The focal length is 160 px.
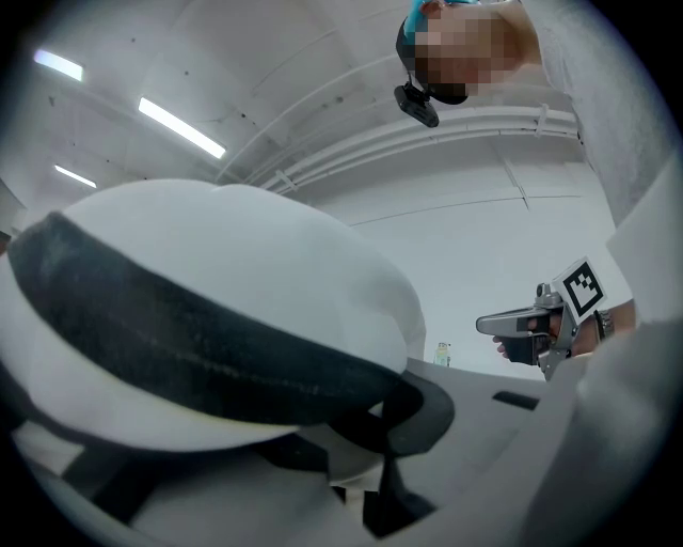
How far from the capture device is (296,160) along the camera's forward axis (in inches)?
90.56

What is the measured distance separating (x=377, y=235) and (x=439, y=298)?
2.776 feet

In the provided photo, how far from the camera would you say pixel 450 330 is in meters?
1.101

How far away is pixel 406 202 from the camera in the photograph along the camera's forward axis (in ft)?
5.071

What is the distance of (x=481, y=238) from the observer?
1.117 meters

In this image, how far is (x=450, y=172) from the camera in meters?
1.371

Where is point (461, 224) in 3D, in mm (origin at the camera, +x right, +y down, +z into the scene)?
(1093, -422, 1227)

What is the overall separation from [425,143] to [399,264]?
1235 millimetres

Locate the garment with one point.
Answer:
(212, 279)

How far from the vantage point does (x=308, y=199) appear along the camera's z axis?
227.7 cm

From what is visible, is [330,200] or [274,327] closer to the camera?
[274,327]

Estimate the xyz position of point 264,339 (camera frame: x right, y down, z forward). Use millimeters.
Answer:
(-26, 23, 49)

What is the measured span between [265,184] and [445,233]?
2.190m

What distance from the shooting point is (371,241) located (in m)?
1.627

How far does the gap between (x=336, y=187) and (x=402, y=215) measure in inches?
42.23

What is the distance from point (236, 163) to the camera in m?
2.252

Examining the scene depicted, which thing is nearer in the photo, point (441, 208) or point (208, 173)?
point (441, 208)
